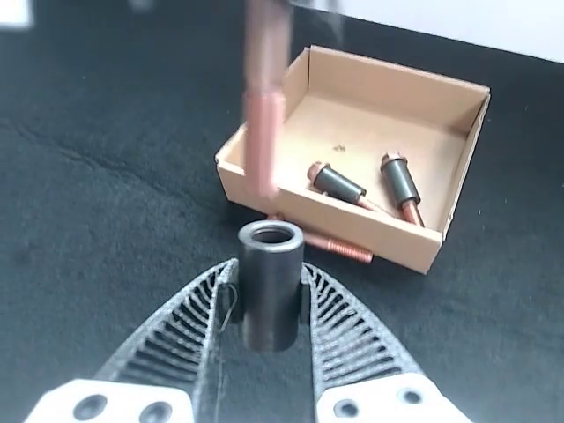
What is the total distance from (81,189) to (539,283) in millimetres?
336

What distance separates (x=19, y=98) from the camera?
0.396m

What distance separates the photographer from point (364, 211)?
0.241m

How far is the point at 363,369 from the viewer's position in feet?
0.286

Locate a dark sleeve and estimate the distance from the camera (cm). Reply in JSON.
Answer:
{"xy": [270, 282], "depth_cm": 12.0}

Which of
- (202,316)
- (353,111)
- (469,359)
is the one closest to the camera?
(202,316)

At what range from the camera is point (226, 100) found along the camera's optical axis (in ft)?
1.235

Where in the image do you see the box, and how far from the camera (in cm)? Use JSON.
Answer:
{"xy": [326, 226], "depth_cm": 26.3}

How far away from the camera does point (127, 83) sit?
398 mm

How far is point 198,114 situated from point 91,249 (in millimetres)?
153

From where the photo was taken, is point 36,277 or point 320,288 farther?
point 36,277

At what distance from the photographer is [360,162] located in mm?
319

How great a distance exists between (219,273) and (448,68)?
0.358 m

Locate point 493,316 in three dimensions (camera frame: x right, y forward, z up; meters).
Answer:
(0.133, 0.246, -0.068)

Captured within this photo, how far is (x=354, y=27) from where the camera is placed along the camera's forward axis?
17.20 inches

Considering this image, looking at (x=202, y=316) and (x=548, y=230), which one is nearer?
(x=202, y=316)

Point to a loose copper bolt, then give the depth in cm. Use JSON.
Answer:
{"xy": [334, 248], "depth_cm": 26.9}

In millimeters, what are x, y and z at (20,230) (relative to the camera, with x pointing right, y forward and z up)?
(-192, 301, -19)

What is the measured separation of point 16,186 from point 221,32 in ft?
0.848

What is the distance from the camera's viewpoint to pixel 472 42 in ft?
1.357
